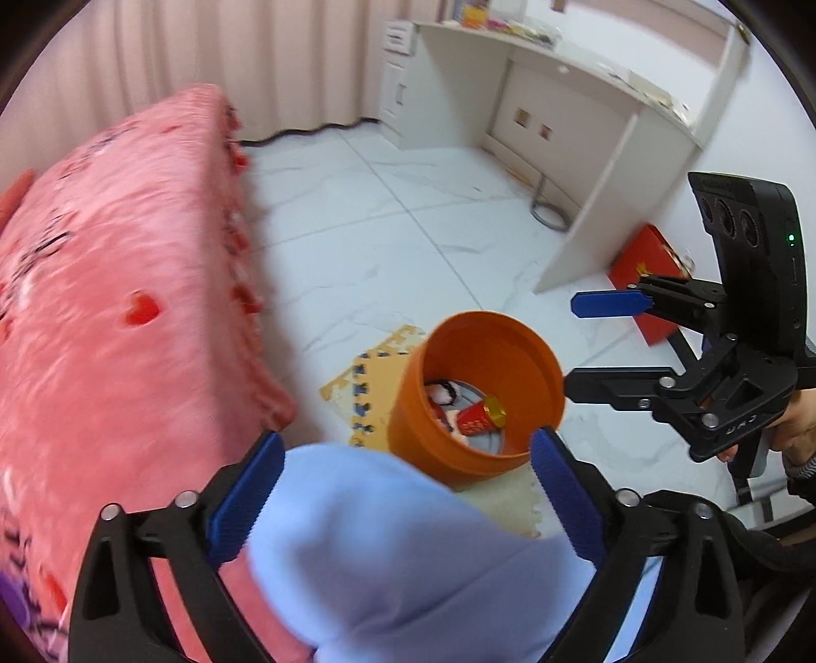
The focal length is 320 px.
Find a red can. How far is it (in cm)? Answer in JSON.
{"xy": [485, 415], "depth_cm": 58.5}
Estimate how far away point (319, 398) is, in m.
0.718
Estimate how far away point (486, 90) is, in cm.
116.0
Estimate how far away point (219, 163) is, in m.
0.512
